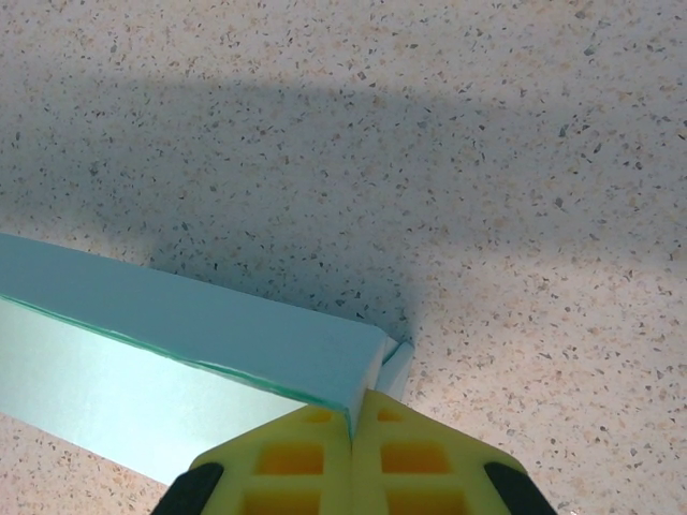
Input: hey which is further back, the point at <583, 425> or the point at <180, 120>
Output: The point at <180, 120>
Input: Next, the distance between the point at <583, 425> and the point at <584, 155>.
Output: Roughly 4.7 inches
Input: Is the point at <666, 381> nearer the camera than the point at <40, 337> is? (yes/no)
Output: No
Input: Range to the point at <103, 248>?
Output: Roughly 9.7 inches
